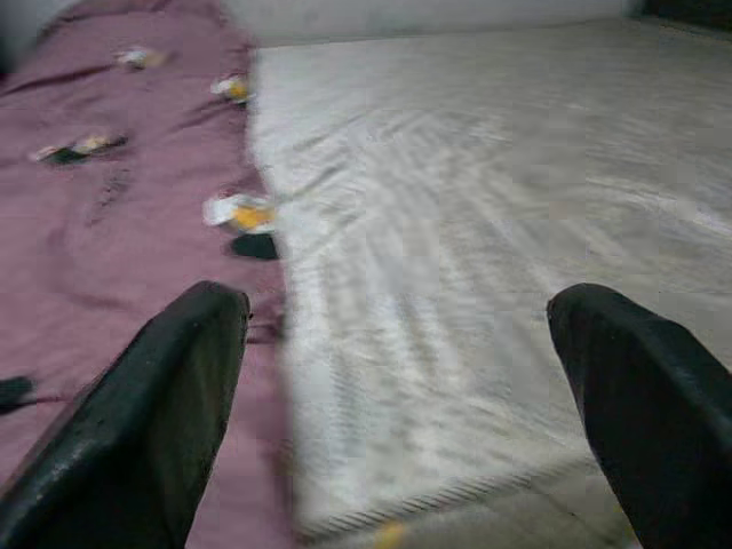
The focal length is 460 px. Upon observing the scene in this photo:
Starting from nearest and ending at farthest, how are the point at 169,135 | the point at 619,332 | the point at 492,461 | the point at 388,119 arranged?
the point at 619,332 < the point at 492,461 < the point at 169,135 < the point at 388,119

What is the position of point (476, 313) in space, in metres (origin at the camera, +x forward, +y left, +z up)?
(0.393, -0.093, -0.037)

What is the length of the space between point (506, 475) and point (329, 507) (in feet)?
0.348

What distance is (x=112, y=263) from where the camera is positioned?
427mm

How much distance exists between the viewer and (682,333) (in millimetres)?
71

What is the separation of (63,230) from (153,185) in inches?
4.14

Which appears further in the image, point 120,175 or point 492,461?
point 120,175

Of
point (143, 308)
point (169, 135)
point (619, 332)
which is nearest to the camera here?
point (619, 332)

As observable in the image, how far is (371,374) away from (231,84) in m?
0.702

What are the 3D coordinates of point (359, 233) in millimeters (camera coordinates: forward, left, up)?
(505, 6, 39)

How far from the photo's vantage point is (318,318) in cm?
39.7

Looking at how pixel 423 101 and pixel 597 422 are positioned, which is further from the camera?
pixel 423 101

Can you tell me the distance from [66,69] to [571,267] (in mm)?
1014

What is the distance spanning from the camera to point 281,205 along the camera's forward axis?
562 millimetres

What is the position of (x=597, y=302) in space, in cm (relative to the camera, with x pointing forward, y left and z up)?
(8.7, -4.3, -0.6)

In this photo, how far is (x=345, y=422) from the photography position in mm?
312

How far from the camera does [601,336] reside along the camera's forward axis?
0.083 metres

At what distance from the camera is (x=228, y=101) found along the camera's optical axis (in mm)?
817

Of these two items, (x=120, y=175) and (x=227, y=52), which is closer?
(x=120, y=175)

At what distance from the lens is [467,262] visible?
45.3 centimetres

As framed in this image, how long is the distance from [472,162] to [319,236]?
0.261m

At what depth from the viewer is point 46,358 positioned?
1.064 ft

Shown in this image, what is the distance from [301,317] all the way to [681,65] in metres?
1.086
